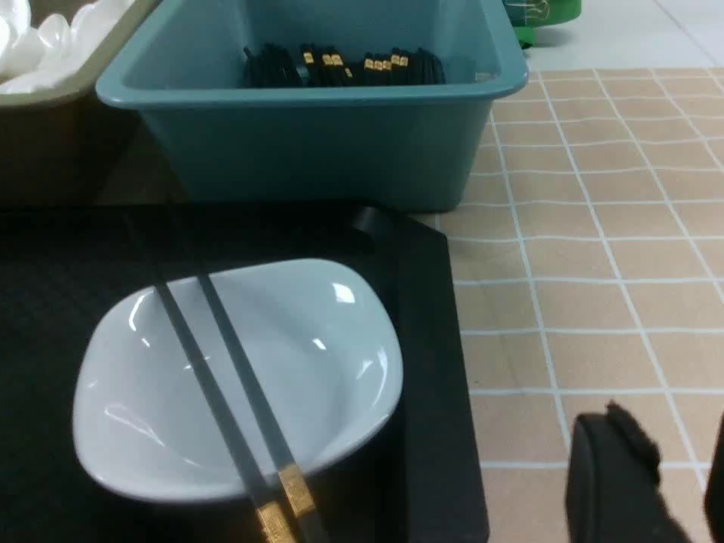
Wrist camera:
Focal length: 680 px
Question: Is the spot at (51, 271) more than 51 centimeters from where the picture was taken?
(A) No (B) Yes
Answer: A

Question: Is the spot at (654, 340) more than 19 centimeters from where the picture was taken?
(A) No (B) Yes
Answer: B

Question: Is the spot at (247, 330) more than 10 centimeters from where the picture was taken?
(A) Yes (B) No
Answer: A

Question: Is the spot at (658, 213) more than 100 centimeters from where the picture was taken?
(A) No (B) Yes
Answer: A

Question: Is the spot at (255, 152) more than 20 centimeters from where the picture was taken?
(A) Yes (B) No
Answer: A

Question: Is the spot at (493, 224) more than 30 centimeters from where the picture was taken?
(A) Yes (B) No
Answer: A

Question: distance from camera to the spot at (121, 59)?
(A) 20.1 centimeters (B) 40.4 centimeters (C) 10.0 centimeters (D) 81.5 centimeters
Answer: B

